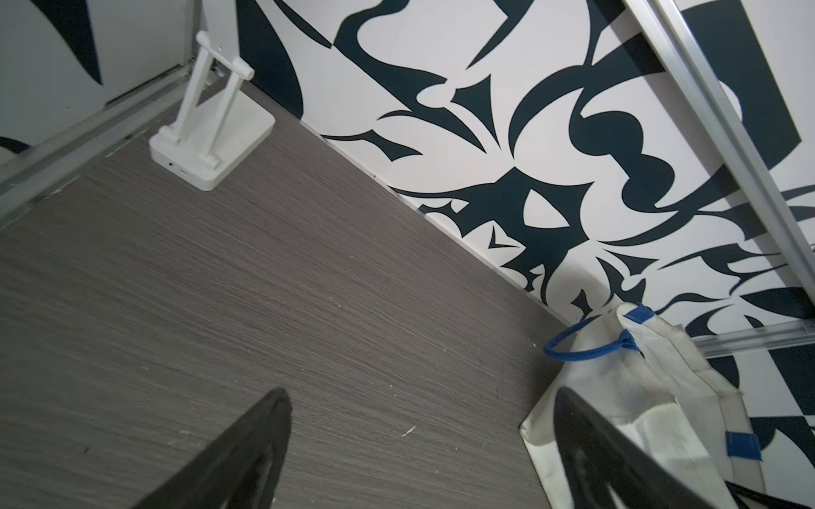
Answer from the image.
* **fingertip distance (the bag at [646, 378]) (centimetres):** 42.4
